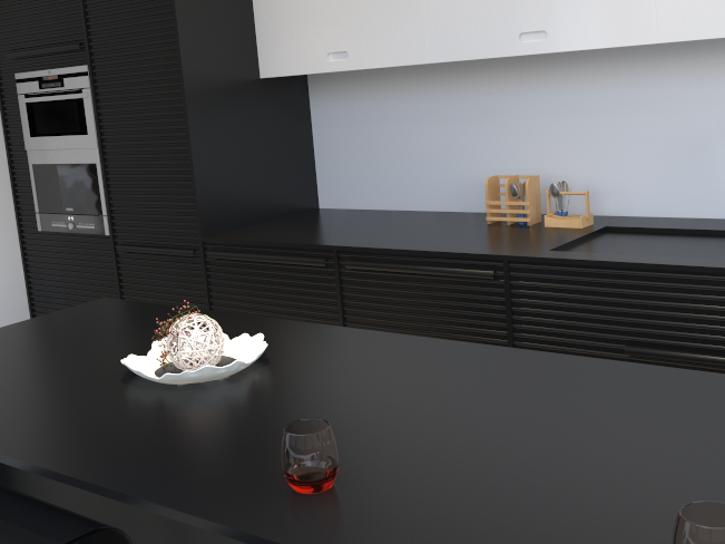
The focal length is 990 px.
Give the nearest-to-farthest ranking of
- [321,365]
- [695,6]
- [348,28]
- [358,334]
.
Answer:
[321,365] < [358,334] < [695,6] < [348,28]

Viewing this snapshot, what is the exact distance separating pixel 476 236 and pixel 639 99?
32.7 inches

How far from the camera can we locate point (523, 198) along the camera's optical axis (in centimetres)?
396

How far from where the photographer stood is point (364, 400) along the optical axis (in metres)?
2.05

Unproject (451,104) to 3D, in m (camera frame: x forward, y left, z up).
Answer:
(4.35, -0.39, 0.74)

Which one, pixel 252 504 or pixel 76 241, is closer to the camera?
pixel 252 504

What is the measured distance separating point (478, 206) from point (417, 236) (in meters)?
0.59

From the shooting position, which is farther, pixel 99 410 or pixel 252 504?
pixel 99 410

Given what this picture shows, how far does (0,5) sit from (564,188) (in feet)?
9.71

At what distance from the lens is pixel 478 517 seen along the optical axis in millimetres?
1499

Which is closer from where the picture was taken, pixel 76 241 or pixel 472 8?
pixel 472 8

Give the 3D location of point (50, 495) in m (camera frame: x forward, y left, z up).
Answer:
(2.44, 0.77, -0.55)

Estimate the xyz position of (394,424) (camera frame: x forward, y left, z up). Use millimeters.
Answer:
(1908, -61, -291)

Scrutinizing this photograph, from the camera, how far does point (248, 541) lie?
4.94ft

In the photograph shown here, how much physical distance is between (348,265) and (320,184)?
1171 millimetres

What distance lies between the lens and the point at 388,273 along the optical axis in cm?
374

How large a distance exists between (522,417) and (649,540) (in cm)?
51

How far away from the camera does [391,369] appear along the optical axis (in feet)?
7.37

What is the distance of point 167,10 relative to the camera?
4.15 metres

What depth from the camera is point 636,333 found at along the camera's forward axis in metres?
3.19

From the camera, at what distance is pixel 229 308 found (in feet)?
14.1

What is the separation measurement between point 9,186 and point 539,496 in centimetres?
423

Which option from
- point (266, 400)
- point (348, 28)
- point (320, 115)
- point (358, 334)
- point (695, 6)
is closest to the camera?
point (266, 400)
